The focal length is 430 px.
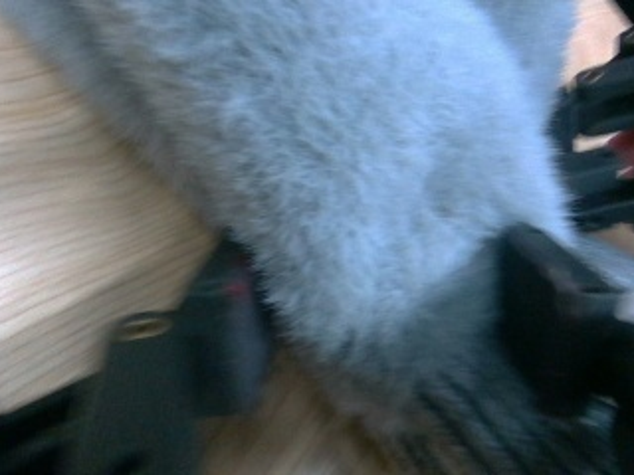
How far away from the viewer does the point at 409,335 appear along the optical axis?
8.0 cm

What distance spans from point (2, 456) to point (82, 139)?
0.237 ft

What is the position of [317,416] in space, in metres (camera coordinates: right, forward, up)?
(0.000, 0.107, -0.045)

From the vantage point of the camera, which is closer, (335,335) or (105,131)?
(335,335)

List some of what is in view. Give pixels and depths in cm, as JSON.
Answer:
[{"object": "mitten", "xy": [357, 187], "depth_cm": 7.8}]

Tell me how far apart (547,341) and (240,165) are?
61mm

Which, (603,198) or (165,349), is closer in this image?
(165,349)

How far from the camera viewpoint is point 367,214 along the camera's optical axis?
7.9cm

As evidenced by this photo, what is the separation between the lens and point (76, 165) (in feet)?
0.346

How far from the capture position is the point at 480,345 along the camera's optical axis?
0.081 m

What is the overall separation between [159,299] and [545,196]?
8.9 centimetres

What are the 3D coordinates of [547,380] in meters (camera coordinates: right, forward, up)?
(0.038, 0.069, -0.024)

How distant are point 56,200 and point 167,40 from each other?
0.160ft

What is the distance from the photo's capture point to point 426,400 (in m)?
0.081

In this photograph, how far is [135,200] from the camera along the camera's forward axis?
0.108 meters

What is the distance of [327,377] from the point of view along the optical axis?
8.7 centimetres

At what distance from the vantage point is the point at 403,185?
0.080 meters
